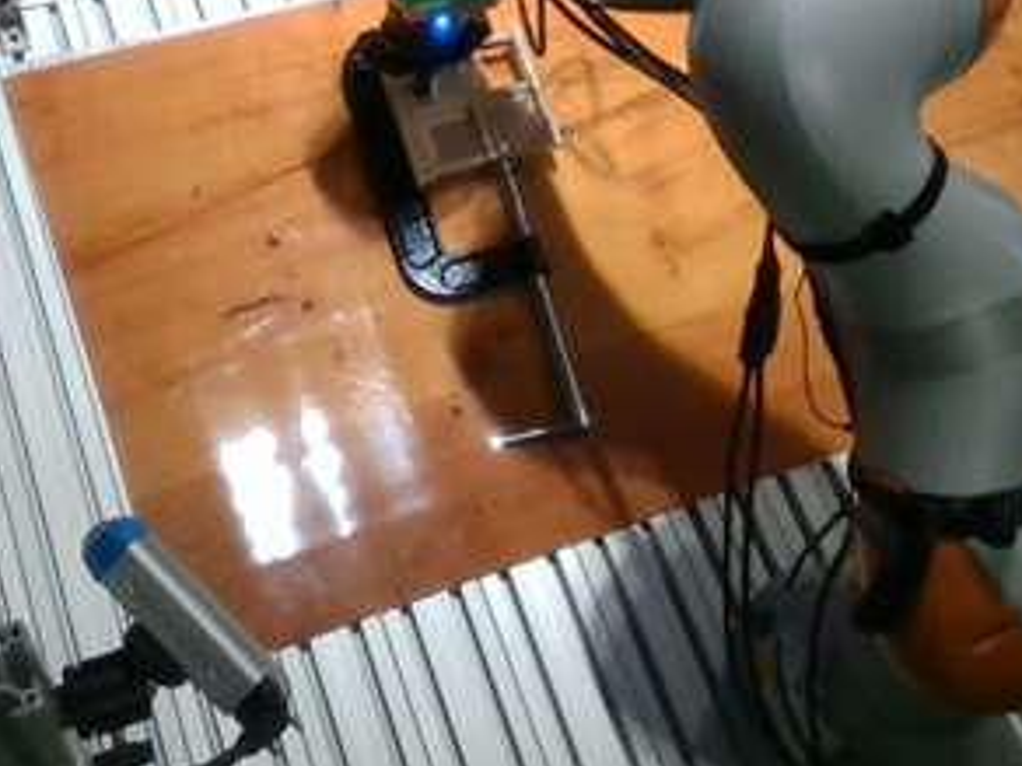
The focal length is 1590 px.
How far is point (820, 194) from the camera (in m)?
0.904
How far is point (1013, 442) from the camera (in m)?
0.940
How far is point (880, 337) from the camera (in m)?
0.951
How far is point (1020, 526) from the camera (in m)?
0.946
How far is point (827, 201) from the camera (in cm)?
90.6
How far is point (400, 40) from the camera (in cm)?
143.1
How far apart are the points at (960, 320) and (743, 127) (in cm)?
17.4
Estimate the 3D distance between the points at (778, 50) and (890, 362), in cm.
21.4
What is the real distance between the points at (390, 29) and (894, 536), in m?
0.664
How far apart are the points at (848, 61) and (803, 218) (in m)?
0.104
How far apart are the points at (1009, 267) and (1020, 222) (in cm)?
3.2
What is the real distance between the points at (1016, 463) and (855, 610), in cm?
14.0
